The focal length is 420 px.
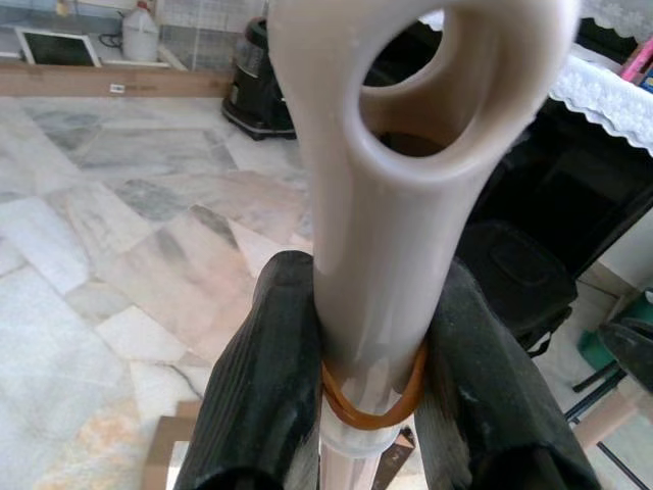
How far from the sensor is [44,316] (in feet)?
2.915

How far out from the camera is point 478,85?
8.5cm

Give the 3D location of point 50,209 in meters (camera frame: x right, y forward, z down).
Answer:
(-0.741, 1.086, -0.089)

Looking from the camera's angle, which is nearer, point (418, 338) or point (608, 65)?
point (418, 338)

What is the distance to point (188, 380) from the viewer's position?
89.4 cm

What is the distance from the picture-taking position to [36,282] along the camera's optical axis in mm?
936

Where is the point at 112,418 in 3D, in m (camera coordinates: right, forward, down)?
(-0.424, 0.799, 0.338)

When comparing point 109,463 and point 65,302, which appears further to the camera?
point 65,302

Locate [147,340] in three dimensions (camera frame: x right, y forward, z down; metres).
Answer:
(-0.413, 0.926, 0.217)

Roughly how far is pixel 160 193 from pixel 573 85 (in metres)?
1.277

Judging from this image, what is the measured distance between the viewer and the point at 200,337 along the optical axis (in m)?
0.974

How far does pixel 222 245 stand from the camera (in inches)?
47.52

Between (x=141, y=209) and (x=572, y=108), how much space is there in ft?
4.257

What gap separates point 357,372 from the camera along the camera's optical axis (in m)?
0.072

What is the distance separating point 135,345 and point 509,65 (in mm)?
987

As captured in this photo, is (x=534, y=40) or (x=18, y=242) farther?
(x=18, y=242)

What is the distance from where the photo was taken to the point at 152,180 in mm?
1303

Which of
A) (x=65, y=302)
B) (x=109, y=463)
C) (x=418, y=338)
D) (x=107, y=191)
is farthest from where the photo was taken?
(x=107, y=191)

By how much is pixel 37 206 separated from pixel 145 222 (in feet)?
0.863

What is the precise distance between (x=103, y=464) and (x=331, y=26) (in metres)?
0.900

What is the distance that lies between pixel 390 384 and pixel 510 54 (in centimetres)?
6.5

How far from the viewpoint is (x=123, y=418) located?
0.805m

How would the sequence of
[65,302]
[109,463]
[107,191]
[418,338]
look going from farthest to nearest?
[107,191]
[65,302]
[109,463]
[418,338]
